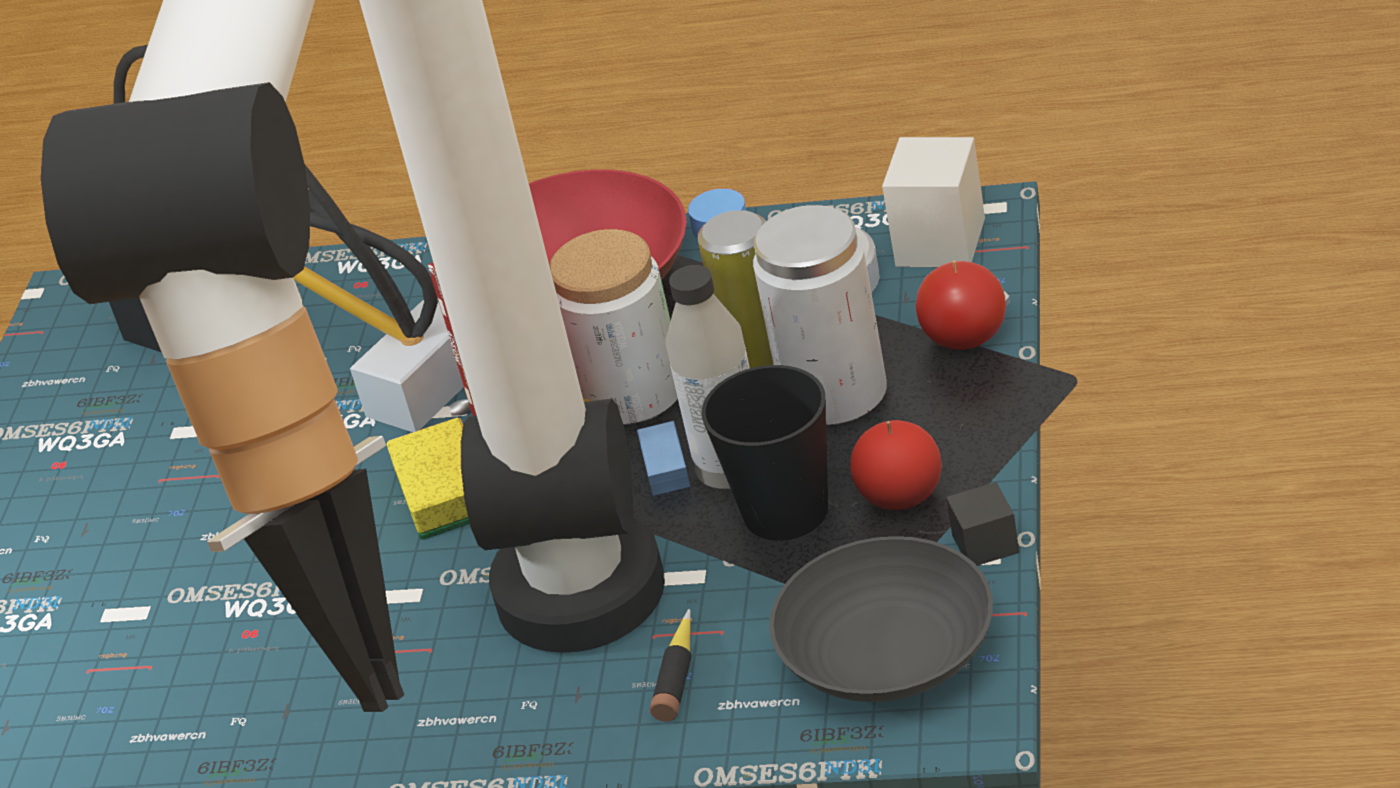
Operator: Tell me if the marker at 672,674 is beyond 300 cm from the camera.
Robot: No
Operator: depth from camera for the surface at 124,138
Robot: 125 cm
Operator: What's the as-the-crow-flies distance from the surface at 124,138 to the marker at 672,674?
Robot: 70 cm
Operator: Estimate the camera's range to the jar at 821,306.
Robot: 196 cm
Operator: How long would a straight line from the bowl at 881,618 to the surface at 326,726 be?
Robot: 39 cm
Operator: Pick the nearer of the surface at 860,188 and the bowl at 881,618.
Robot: The bowl at 881,618
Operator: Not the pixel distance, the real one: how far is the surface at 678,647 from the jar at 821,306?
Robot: 28 cm
